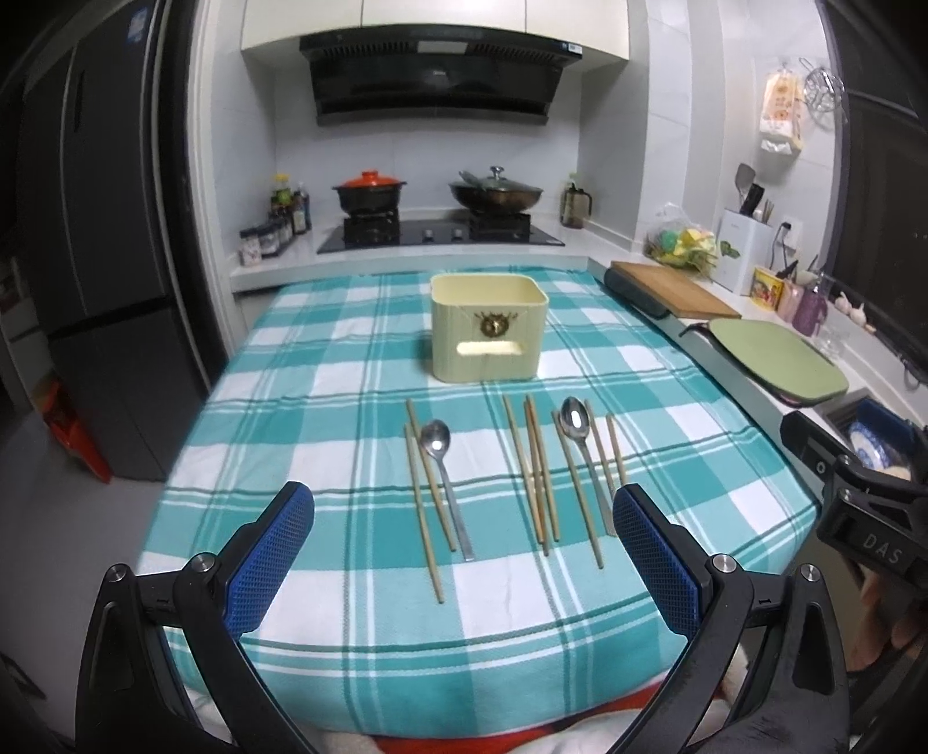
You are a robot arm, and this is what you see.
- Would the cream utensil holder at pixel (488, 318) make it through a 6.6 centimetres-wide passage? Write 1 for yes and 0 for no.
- 0
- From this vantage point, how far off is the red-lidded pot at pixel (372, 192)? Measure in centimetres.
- The camera is 96.7 centimetres from the red-lidded pot at pixel (372, 192).
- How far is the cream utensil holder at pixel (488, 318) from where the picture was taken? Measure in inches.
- Approximately 18.3 inches.
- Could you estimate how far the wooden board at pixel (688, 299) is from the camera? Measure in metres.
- The wooden board at pixel (688, 299) sits about 0.660 metres away.
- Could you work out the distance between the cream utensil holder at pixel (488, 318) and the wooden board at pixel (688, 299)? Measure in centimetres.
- I get 51.4 centimetres.
